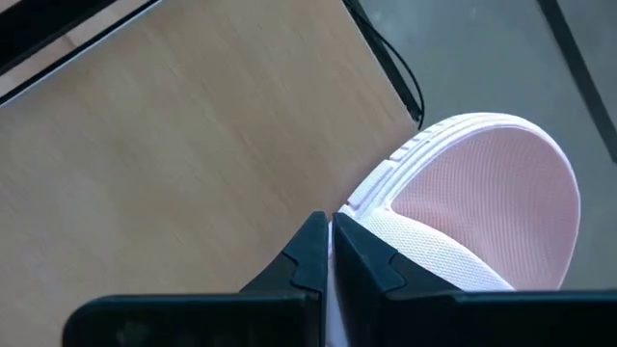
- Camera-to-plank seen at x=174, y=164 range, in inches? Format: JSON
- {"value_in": 10.0}
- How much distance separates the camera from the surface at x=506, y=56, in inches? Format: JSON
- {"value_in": 47.1}
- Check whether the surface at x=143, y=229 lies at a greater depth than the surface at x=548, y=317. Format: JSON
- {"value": true}
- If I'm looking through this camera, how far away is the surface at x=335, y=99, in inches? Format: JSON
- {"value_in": 10.5}
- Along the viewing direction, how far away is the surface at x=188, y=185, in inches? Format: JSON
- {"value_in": 10.2}
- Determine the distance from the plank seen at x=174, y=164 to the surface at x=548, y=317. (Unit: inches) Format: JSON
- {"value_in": 10.2}
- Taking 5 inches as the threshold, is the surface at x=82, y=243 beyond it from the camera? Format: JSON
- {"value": true}
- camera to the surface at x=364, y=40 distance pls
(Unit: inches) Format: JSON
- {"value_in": 10.3}
